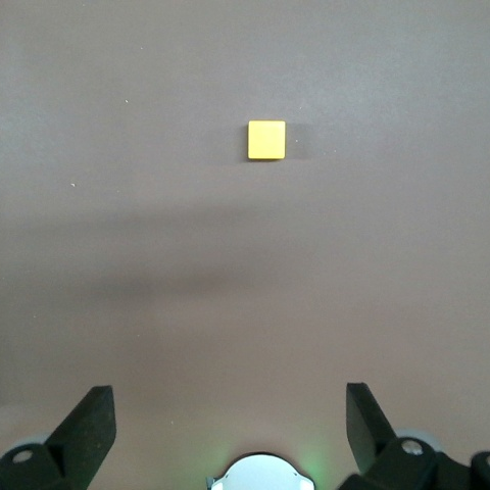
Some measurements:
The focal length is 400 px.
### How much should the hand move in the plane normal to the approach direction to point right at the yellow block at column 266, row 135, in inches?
right: 1.1, then up: 6.6

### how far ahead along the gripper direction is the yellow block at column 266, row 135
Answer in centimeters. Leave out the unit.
39.4

